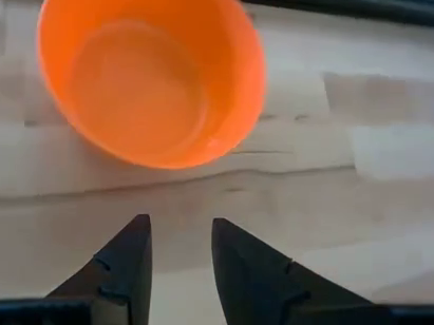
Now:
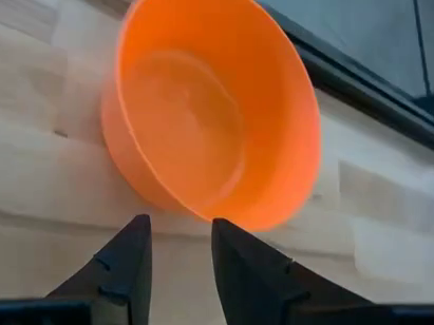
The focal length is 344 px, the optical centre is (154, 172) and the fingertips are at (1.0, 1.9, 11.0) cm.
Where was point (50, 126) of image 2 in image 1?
[21, 121]
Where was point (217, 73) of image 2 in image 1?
[164, 30]
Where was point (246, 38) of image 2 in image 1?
out of view
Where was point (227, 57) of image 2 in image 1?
[168, 13]
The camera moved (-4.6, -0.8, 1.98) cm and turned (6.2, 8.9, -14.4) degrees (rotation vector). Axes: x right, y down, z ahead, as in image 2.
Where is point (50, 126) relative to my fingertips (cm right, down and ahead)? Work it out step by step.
Same point in image 1: (21, 121)
Lens distortion: small
With the camera's turn undone = (21, 121) rotated by (-6.2, -8.9, 14.4) degrees = (-28, 116)
Disparity in x = -28 − 50 = -78 px
Pixels from centre = -28 − 154 = -182 px
Depth = (focal length × move right − pixels from centre × move ahead) ÷ disparity = (344 × (-4.6) − (-182) × 1.98) ÷ (-78) = (-1582.4 − (-360.36)) ÷ (-78) = -1222.04 ÷ (-78) = 15.7 cm
Right of the camera = (x − centre x) × depth ÷ focal length = (50 − 154) × 15.7 ÷ 344 = -4.7 cm
Down from the camera = (y − centre y) × depth ÷ focal length = (126 − 172) × 15.7 ÷ 344 = -2.1 cm
From the fingertips = (right, down, depth) − fingertips = (-4.7, -2.1, 15.7) − (1.0, 1.9, 11.0) = (-5.7, -4.0, 4.7) cm
Is that point where the fingertips would close? no
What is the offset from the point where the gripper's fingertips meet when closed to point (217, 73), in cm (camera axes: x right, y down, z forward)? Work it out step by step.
Same point in image 1: (164, 30)
Lens distortion: small
With the camera's turn undone = (164, 30) rotated by (-6.2, -8.9, 14.4) degrees = (141, 72)
Disparity in x = 141 − 217 = -76 px
Pixels from centre = 141 − 154 = -13 px
Depth = (focal length × move right − pixels from centre × move ahead) ÷ disparity = (344 × (-4.6) − (-13) × 1.98) ÷ (-76) = (-1582.4 − (-25.74)) ÷ (-76) = -1556.66 ÷ (-76) = 20.5 cm
Right of the camera = (x − centre x) × depth ÷ focal length = (217 − 154) × 20.5 ÷ 344 = 3.8 cm
Down from the camera = (y − centre y) × depth ÷ focal length = (73 − 172) × 20.5 ÷ 344 = -5.9 cm
From the fingertips = (right, down, depth) − fingertips = (3.8, -5.9, 20.5) − (1.0, 1.9, 11.0) = (2.8, -7.8, 9.5) cm
Is that point where the fingertips would close? no
